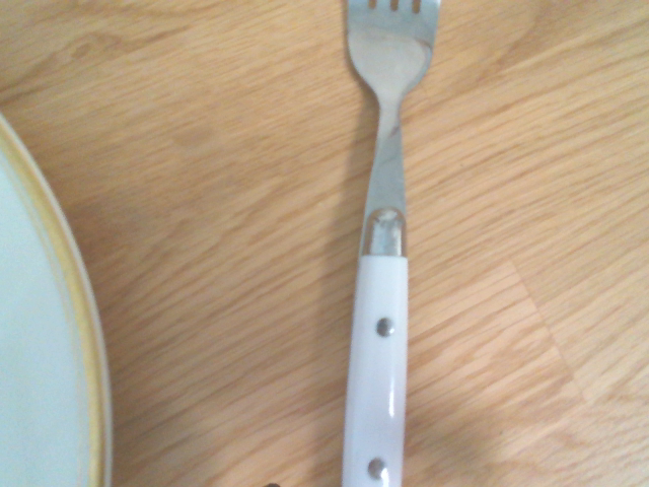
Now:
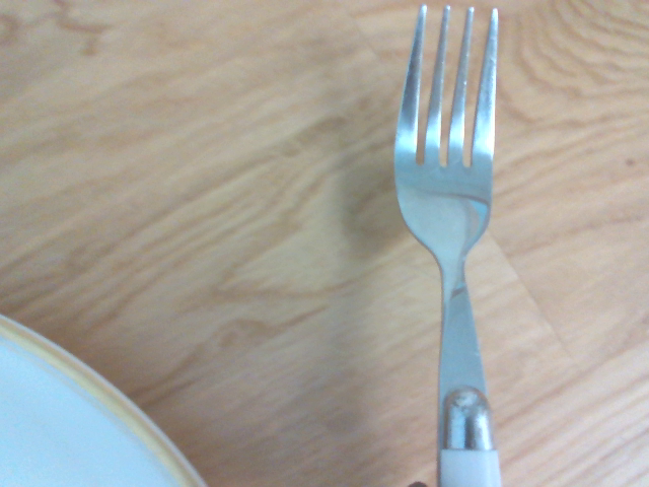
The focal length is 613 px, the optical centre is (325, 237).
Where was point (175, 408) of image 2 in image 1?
[22, 109]
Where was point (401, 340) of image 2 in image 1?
[256, 67]
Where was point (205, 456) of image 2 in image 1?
[49, 155]
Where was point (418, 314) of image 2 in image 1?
[276, 44]
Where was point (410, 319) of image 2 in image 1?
[267, 48]
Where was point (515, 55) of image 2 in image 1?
out of view
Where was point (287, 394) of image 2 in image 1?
[137, 107]
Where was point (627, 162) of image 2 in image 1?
out of view
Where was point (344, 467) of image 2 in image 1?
[188, 178]
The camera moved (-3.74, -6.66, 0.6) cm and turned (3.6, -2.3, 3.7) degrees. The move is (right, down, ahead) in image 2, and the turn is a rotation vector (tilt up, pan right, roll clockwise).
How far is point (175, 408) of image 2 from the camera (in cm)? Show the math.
In image 1: (22, 109)
Lens distortion: small
Without the rotation = (22, 109) rotated by (-3.6, 2.3, -3.7) degrees = (49, 169)
Shift in y = 169 - 408 = -239 px
Pixels from centre = 169 - 237 = -68 px
Depth = (focal length * move down - pixels from centre * move ahead) / shift = (613 * (-6.66) - (-68) * 0.6) / (-239) = (-4082.58 - (-40.8)) / (-239) = -4041.78 / (-239) = 16.9 cm
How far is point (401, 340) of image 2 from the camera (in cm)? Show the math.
In image 1: (256, 67)
Lens distortion: small
Without the rotation = (256, 67) rotated by (-3.6, 2.3, -3.7) degrees = (272, 112)
Shift in y = 112 - 340 = -228 px
Pixels from centre = 112 - 237 = -125 px
Depth = (focal length * move down - pixels from centre * move ahead) / shift = (613 * (-6.66) - (-125) * 0.6) / (-228) = (-4082.58 - (-75)) / (-228) = -4007.58 / (-228) = 17.6 cm
